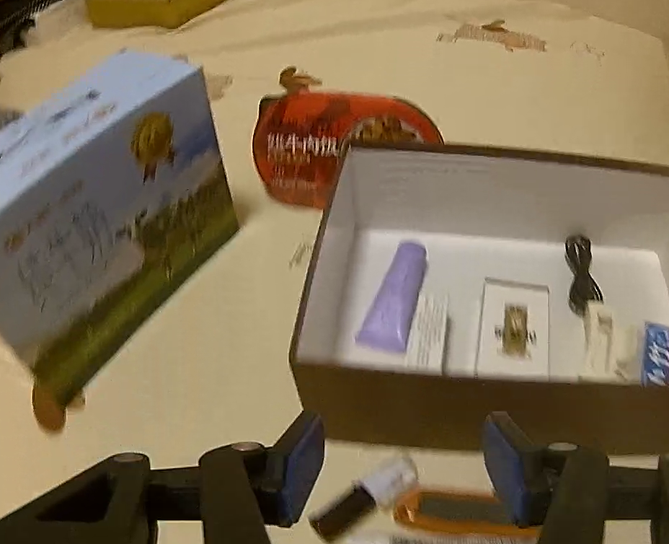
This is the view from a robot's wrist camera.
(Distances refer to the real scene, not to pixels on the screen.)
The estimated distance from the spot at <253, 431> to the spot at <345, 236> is 204 mm.
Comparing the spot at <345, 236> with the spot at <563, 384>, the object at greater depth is the spot at <345, 236>.
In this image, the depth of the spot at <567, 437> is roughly 360 mm.
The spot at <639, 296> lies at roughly 486 mm from the camera.
